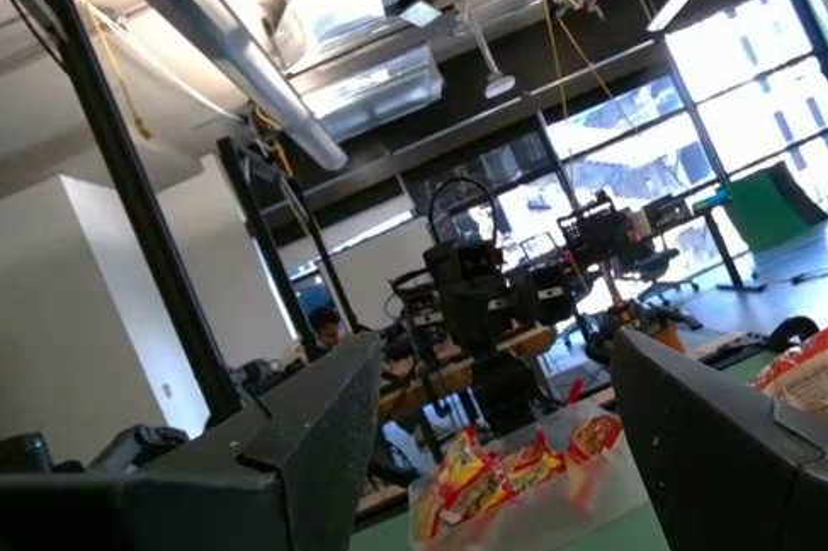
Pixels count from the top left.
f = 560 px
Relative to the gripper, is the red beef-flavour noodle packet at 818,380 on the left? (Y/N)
N
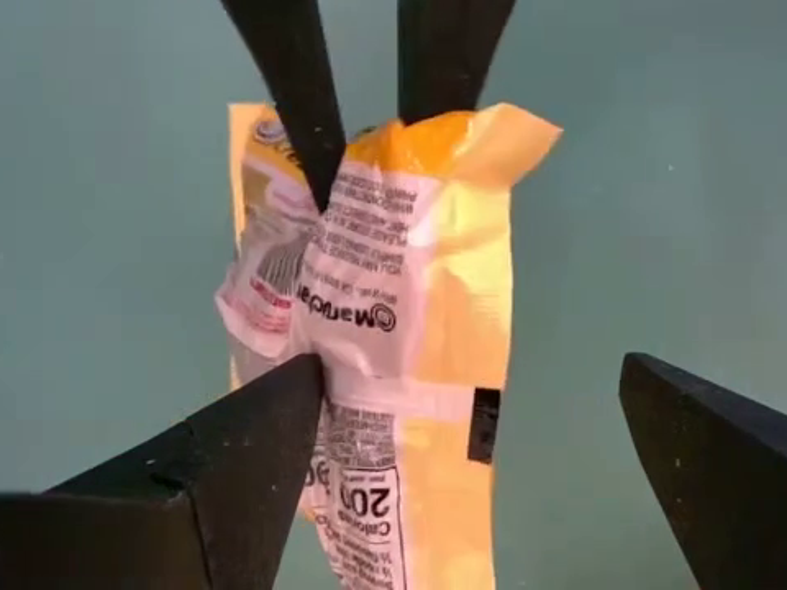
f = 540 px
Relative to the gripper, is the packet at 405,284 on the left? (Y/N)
Y
